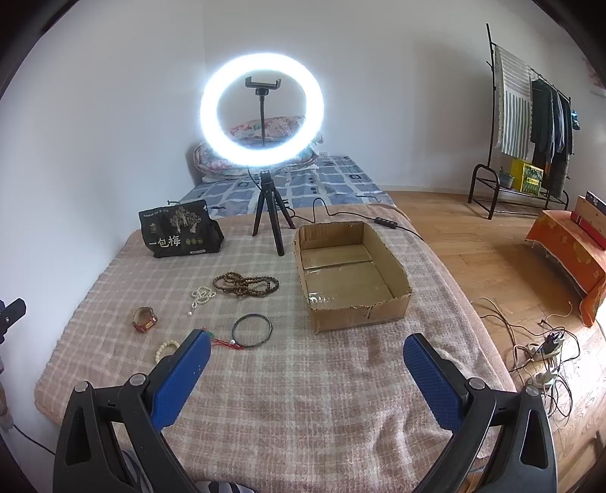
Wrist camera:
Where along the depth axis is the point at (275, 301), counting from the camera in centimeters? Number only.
43.2
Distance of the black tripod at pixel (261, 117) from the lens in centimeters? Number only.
41.7
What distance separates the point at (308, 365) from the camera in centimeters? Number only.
32.1
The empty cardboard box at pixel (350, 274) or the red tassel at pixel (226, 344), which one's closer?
red tassel
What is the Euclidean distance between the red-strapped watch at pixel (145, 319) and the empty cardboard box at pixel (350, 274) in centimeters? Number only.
44.6
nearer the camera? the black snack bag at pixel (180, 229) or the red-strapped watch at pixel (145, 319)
red-strapped watch
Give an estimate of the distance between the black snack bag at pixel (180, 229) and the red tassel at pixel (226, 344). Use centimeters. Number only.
36.3
